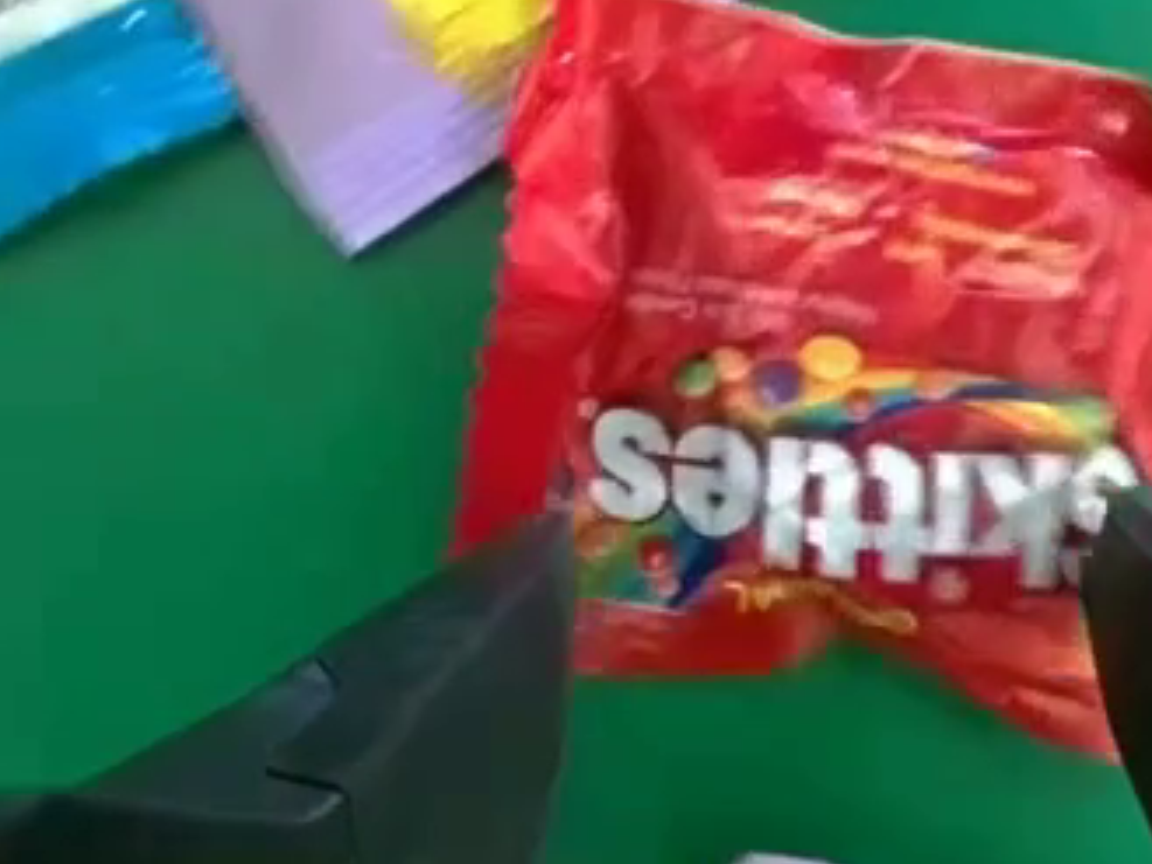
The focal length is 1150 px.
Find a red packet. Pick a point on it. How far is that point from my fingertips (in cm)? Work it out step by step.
Where the fingertips would meet: at (847, 560), depth ≈ 10.9 cm
Red packet: at (856, 397), depth ≈ 10.9 cm
Ahead = object depth - fingertip depth = 10.9 - 10.9 = 0.0 cm
Right of the fingertips ≈ 0.1 cm
Down from the fingertips ≈ -1.6 cm
Distance = √(ahead² + right² + down²) = √(0.0² + 0.1² + (-1.6)²) = 1.6 cm
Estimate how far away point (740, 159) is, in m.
0.111
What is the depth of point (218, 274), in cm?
11.0
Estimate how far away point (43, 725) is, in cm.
10.5
